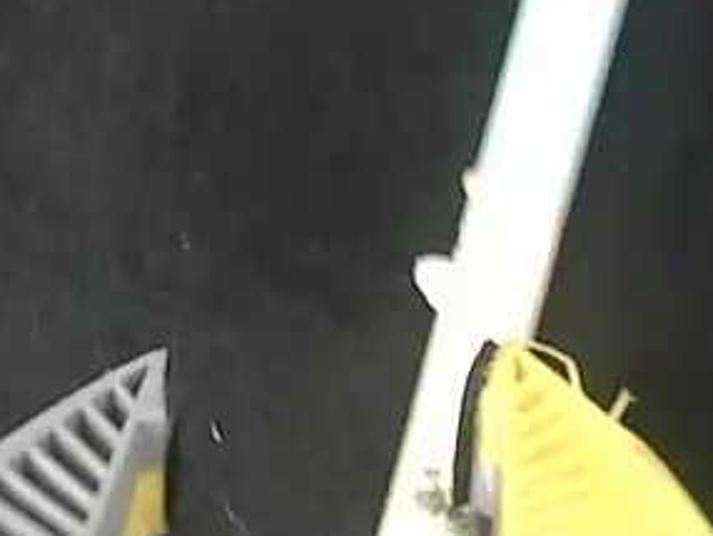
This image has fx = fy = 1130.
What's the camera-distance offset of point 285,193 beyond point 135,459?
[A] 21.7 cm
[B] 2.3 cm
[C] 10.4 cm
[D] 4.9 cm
[D] 4.9 cm
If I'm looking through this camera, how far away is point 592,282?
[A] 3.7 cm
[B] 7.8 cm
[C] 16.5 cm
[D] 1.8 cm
[C] 16.5 cm
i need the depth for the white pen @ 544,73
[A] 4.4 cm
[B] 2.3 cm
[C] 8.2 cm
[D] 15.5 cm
[D] 15.5 cm
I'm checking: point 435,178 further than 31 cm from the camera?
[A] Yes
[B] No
[B] No
